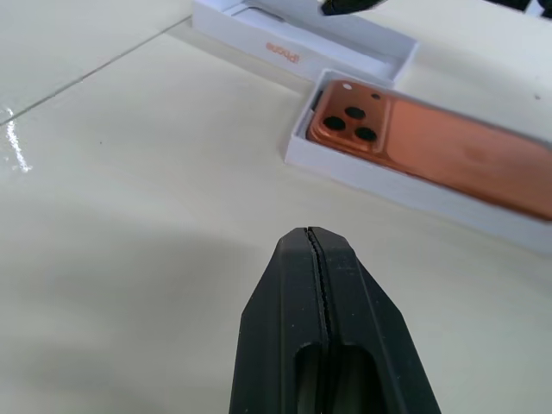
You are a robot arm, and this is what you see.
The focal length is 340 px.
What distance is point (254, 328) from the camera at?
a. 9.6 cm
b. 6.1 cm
b. 6.1 cm
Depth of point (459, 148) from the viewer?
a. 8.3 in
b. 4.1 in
a. 8.3 in
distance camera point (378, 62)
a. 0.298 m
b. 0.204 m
a. 0.298 m
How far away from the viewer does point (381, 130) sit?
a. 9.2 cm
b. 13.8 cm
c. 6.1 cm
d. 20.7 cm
d. 20.7 cm
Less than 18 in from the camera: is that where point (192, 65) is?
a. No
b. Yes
b. Yes
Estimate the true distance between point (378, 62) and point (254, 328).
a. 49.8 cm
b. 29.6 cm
b. 29.6 cm
